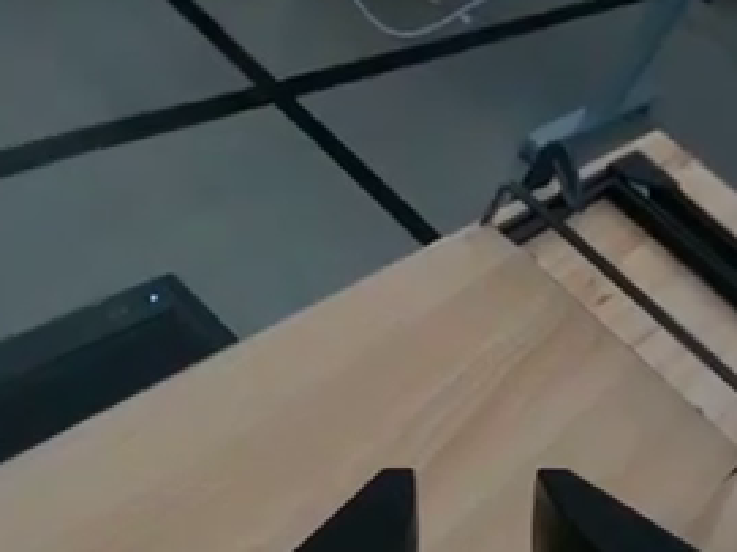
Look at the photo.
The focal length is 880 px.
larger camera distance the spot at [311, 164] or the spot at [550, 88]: the spot at [550, 88]
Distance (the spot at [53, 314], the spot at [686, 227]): 1.22 m
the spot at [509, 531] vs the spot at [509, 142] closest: the spot at [509, 531]
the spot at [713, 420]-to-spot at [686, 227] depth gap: 0.39 m
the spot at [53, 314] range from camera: 1.68 m
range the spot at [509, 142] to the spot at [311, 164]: 0.69 m
